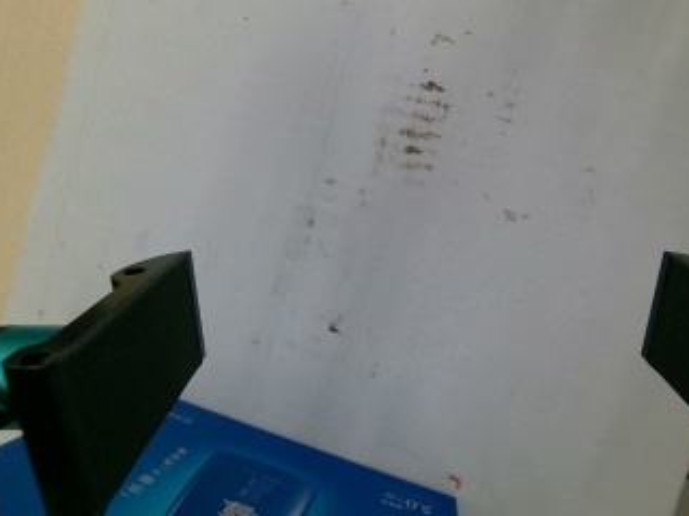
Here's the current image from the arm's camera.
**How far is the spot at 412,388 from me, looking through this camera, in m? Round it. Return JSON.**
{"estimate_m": 0.32}

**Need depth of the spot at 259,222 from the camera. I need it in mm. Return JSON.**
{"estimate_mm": 337}

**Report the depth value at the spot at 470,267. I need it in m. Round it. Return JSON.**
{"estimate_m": 0.31}

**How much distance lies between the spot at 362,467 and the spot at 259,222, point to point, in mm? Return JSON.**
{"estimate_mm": 187}

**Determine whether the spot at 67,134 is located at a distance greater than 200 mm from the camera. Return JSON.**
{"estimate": true}

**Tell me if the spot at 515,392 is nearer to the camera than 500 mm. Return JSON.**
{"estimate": true}

